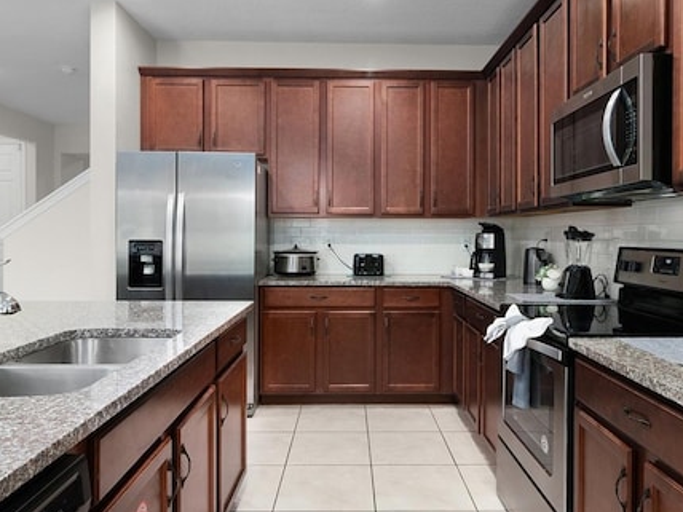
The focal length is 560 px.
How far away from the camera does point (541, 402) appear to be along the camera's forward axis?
6.54ft

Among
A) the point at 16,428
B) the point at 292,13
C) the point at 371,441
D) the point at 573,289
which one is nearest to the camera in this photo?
the point at 16,428

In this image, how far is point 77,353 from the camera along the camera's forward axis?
1821 millimetres

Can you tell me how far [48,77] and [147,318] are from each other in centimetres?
457

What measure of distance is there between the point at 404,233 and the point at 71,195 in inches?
101

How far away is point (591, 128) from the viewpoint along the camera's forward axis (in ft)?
7.28

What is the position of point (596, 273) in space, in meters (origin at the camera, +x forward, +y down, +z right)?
(2.99, 0.10, 1.37)

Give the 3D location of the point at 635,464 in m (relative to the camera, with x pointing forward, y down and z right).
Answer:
(1.35, 0.51, 0.73)

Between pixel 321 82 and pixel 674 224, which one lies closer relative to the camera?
pixel 674 224

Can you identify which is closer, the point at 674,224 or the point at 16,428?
the point at 16,428

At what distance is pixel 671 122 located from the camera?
179 centimetres

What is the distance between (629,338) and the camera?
66.6 inches

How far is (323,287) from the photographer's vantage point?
3962mm

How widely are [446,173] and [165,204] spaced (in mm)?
2058

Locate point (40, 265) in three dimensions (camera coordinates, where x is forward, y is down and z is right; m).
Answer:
(4.25, 0.07, -2.23)

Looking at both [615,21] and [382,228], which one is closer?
[615,21]

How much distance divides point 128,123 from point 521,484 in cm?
341

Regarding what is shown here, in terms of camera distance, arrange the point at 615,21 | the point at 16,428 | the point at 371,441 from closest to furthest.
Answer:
1. the point at 16,428
2. the point at 615,21
3. the point at 371,441

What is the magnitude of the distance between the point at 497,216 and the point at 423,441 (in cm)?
169

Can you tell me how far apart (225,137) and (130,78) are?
29.8 inches

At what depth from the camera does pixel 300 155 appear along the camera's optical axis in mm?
4272

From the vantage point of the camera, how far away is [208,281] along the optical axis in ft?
12.1

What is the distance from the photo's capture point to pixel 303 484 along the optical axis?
2.70m
